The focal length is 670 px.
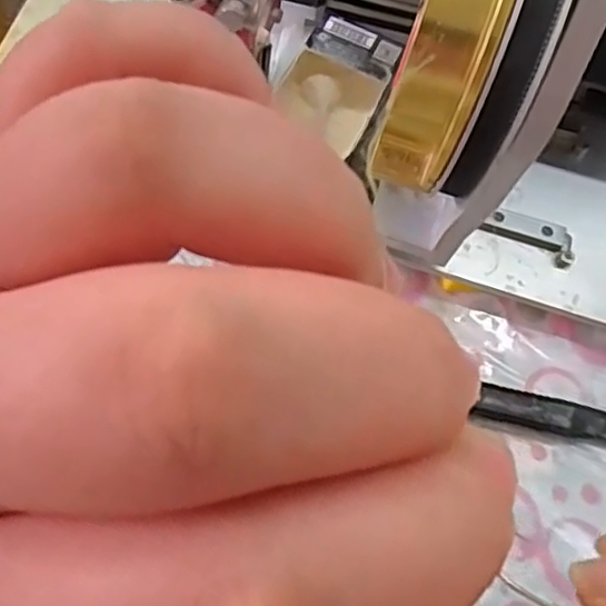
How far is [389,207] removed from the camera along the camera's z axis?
1.154ft

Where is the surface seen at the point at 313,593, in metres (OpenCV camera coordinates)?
(0.000, 0.024, 0.060)

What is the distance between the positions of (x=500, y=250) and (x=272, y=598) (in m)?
0.34

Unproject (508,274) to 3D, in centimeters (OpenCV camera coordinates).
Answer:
(10.4, -1.7, 36.9)

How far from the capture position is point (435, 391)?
6.8cm

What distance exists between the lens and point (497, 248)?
1.220ft

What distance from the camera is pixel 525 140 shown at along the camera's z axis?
0.23 meters

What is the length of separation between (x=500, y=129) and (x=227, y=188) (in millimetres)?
176

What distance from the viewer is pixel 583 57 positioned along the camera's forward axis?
0.709ft

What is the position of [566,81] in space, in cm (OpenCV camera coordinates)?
(8.3, -7.2, 22.1)

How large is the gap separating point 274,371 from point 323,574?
0.02 metres

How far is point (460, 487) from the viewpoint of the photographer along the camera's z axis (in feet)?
0.23

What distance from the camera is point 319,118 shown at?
14.52 inches

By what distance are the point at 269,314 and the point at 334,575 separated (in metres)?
0.02

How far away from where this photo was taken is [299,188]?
0.07m

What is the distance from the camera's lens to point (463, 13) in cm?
21.5
